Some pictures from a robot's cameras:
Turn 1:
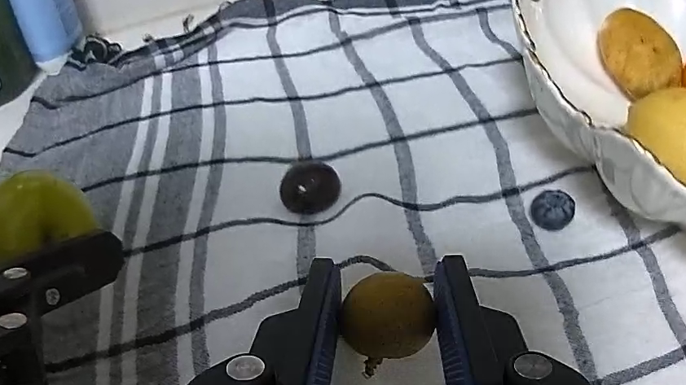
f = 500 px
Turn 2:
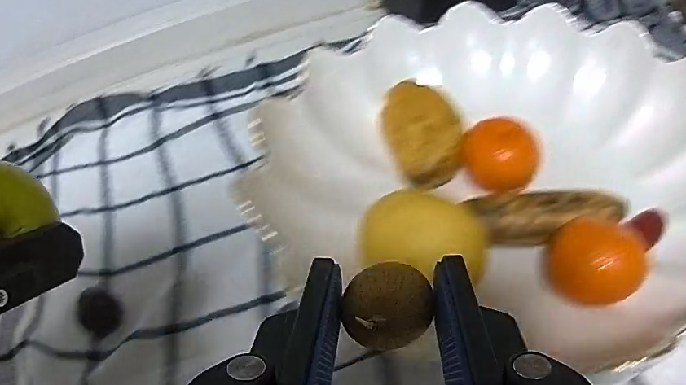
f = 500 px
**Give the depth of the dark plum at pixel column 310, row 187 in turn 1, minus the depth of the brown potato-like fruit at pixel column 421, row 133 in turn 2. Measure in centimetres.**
-5.7 cm

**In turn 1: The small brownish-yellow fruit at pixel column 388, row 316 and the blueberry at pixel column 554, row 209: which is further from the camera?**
The blueberry

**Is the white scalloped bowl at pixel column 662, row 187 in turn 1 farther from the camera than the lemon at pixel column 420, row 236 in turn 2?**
No

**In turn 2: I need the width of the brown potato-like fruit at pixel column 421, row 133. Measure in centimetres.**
4.8 cm

